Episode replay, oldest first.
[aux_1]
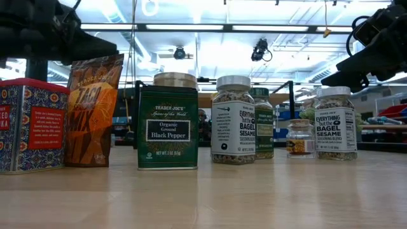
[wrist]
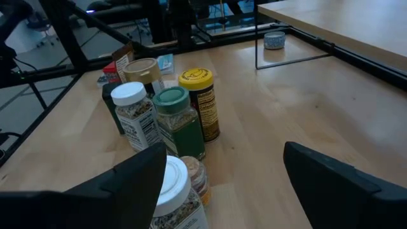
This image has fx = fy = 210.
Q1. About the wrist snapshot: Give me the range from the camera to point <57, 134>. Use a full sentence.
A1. Point <57, 134> sits 398 millimeters from the camera.

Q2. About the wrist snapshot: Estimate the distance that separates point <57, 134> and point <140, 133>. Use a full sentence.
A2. The actual distance between point <57, 134> and point <140, 133> is close to 223 millimeters.

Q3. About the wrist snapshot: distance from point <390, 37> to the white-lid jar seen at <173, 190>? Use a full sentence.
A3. As the crow flies, point <390, 37> to the white-lid jar seen at <173, 190> is 255 millimeters.

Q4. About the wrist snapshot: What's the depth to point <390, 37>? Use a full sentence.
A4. Point <390, 37> lies at roughly 207 millimeters from the camera.

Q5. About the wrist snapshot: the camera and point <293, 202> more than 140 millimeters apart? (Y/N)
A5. Y

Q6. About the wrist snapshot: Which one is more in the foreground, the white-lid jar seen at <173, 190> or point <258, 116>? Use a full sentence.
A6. Weighing the white-lid jar seen at <173, 190> against point <258, 116> for camera distance, the nearer is the white-lid jar seen at <173, 190>.

